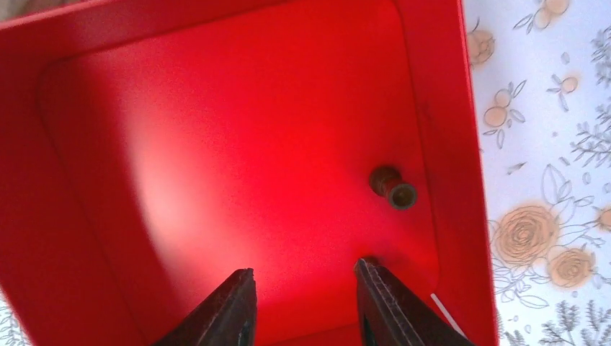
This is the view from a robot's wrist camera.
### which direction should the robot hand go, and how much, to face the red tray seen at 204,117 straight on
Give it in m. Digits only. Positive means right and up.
[-0.056, 0.031]

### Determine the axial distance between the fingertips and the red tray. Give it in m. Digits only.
0.081

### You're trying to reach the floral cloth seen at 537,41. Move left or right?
right

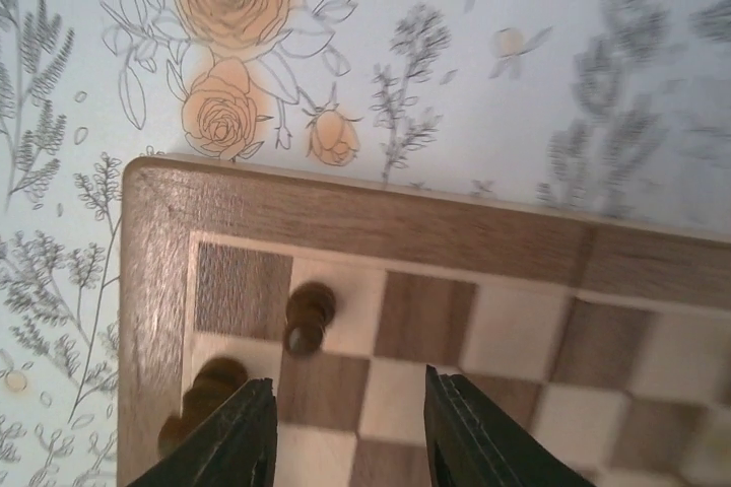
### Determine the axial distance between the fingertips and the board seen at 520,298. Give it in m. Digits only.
0.047

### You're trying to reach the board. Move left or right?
right

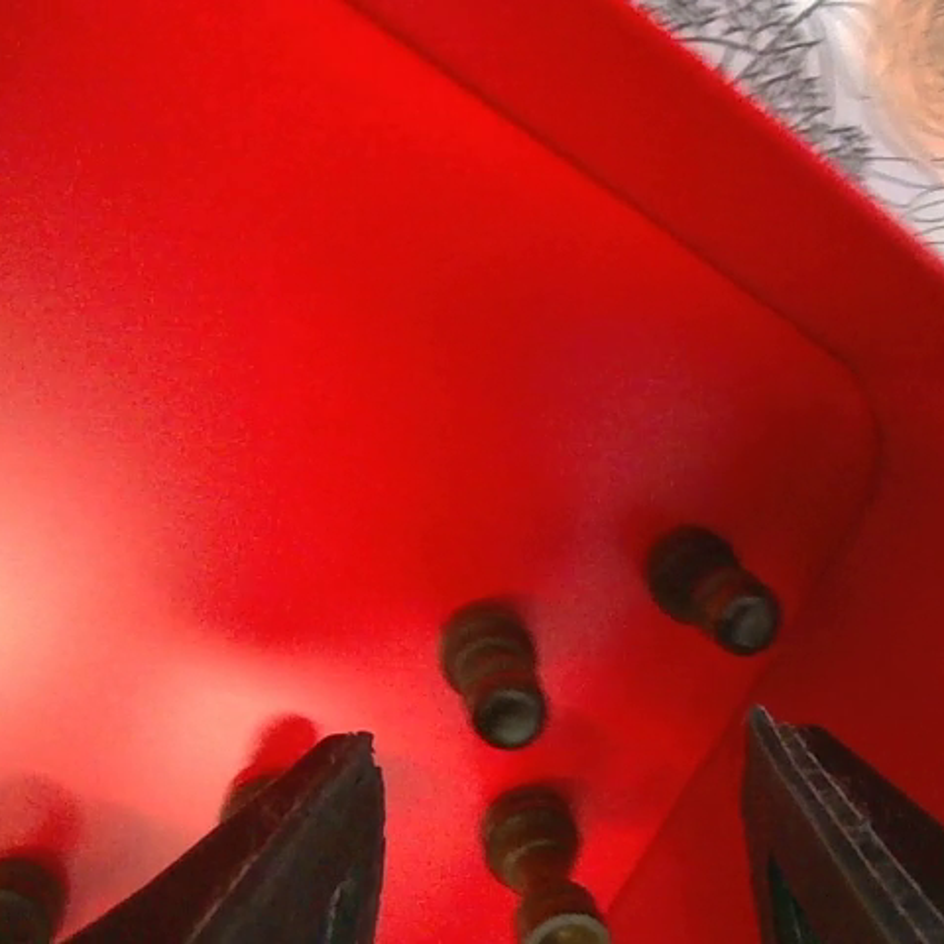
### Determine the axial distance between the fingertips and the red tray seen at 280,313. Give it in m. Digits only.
0.047

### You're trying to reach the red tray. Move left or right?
left

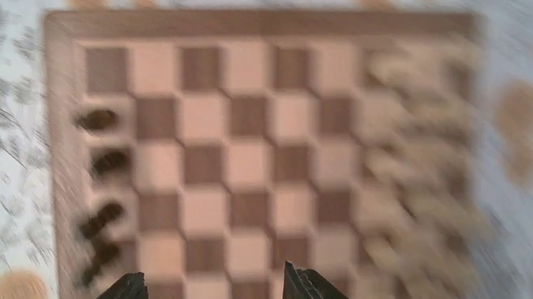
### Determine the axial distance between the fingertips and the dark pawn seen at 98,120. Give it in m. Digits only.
0.136

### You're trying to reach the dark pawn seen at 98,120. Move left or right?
left

